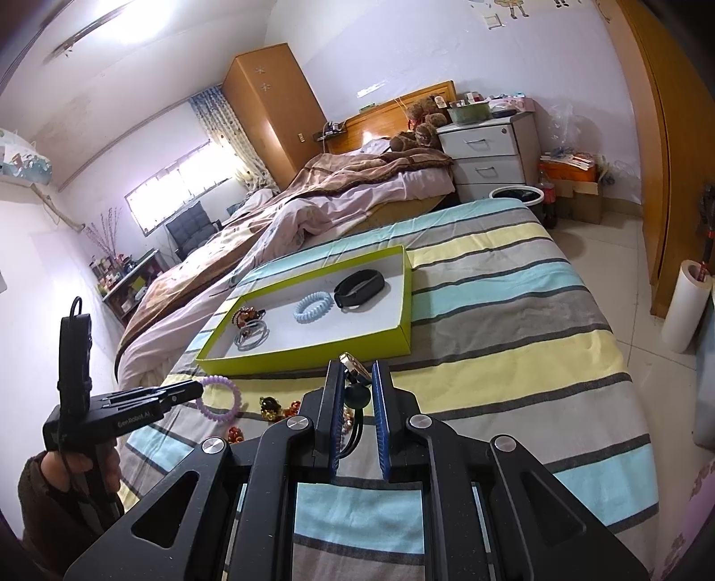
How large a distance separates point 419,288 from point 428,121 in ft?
4.16

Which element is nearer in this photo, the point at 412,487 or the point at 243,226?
the point at 412,487

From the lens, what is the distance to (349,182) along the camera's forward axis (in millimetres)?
1133

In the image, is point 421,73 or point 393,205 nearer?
point 393,205

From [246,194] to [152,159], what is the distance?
124.2 centimetres

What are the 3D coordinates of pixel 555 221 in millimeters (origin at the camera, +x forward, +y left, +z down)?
(1054, -985, -385)

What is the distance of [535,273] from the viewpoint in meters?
0.24

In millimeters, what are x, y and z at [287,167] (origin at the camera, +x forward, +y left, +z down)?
(2363, 653, -1270)

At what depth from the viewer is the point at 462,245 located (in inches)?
13.22

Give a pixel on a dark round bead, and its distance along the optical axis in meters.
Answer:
(356, 395), 0.114 meters

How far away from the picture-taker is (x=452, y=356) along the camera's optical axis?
0.700 ft

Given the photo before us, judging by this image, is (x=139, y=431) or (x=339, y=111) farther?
(x=339, y=111)

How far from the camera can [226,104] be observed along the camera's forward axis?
2.23 metres

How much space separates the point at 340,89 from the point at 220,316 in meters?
2.39

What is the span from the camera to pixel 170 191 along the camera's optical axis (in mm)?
2321

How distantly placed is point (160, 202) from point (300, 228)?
2.46m

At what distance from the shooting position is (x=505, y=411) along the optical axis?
0.15 metres

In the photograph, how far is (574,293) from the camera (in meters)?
0.19
